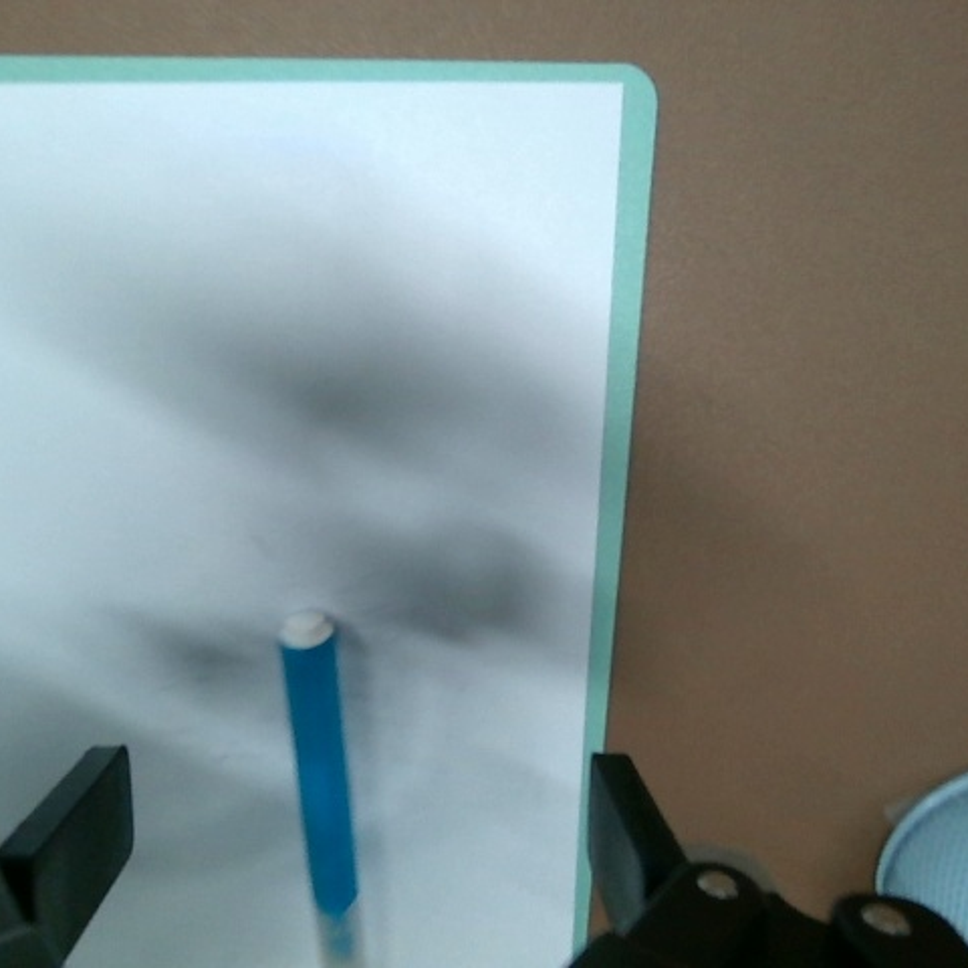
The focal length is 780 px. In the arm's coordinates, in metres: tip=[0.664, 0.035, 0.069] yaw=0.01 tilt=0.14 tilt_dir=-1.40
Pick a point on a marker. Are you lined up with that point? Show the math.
Marker: at (307, 640)
Spot straight below the gripper: (373, 631)
Gap right in the image ≈ -0.018 m
Gap up in the image ≈ 0.002 m
Image right, in the arm's axes = (cos(yaw), sin(yaw)) = (cos(0.01), sin(0.01)) = (1.000, 0.010)
Image up, in the arm's axes = (-sin(yaw), cos(yaw)) = (-0.010, 1.000)
Move = gap right * image right + gap up * image up = -0.018 * (1.000, 0.010) + 0.002 * (-0.010, 1.000) = (-0.018, 0.002) m
New position = tip + move = (0.664, 0.035) + (-0.018, 0.002) = (0.646, 0.037) m
Length of the move = sqrt((-0.018)^2 + 0.002^2) = 0.018 m
Lined up (within 0.02 m)? 0.018 < 0.02, so yes
